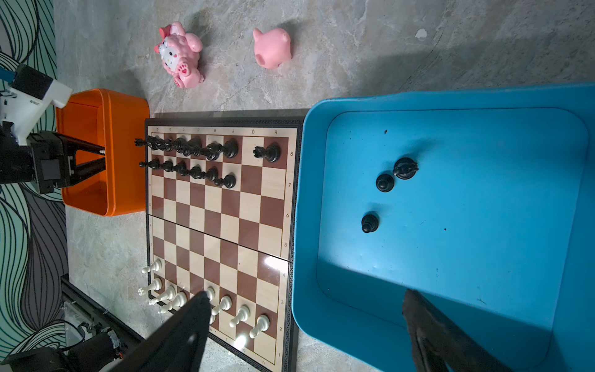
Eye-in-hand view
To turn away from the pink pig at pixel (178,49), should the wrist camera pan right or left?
Right.
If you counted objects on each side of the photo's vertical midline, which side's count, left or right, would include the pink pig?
Left.
